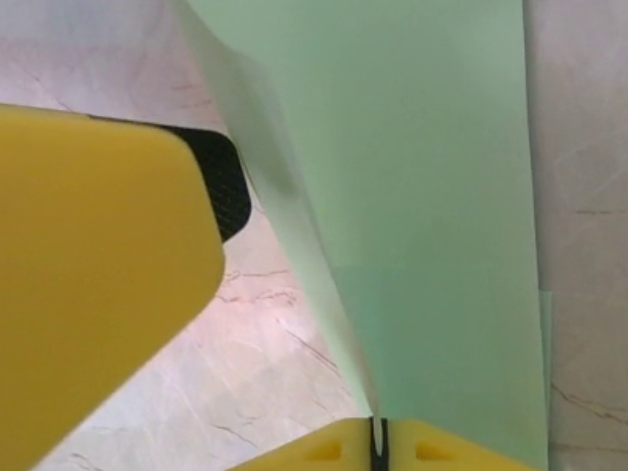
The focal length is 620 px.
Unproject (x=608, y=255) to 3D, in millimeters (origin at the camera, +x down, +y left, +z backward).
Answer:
(3, -41, -83)

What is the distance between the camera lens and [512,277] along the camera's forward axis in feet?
0.309

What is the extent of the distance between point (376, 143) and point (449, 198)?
0.058 feet

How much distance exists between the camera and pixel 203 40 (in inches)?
5.54

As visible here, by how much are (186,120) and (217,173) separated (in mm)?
57

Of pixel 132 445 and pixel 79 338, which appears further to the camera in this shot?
pixel 132 445

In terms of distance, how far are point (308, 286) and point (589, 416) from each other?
6.0cm

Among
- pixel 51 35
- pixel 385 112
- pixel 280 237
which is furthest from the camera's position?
pixel 51 35

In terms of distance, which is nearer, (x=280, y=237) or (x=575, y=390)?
(x=575, y=390)

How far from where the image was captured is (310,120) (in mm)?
120

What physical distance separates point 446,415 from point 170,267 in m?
0.072

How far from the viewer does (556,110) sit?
0.085 metres

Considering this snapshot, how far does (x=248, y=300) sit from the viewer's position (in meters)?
0.144

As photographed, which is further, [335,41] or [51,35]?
[51,35]

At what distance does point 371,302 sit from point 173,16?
84 millimetres

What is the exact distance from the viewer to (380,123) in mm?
107

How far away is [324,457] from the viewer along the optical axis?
7.9 centimetres

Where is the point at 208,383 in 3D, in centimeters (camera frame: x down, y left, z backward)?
(3.8, 2.7, -16.1)

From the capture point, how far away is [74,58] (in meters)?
0.186

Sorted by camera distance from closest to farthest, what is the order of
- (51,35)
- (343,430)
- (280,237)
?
(343,430)
(280,237)
(51,35)

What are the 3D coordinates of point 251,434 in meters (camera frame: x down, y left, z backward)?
(0.048, 0.015, -0.151)

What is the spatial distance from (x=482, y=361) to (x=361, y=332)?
1.02 inches

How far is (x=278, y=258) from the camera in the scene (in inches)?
5.29
